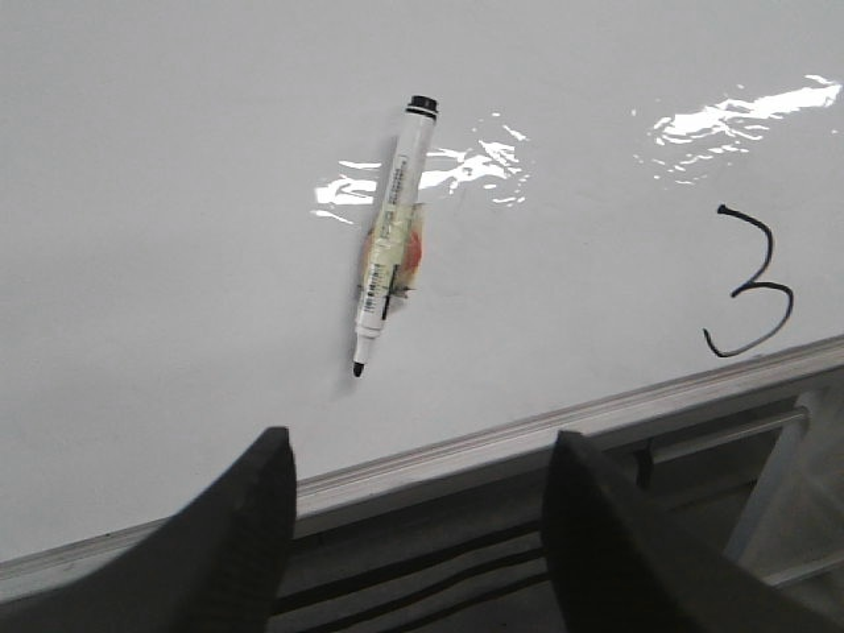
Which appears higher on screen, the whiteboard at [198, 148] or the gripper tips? the whiteboard at [198, 148]
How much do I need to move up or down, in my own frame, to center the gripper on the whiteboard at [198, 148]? 27 mm up
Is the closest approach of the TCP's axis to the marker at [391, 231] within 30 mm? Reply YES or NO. YES
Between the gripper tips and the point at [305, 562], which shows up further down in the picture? the point at [305, 562]
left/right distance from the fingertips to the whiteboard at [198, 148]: 102 mm left
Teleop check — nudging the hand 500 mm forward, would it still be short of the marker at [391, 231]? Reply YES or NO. NO
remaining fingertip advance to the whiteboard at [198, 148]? 215 mm
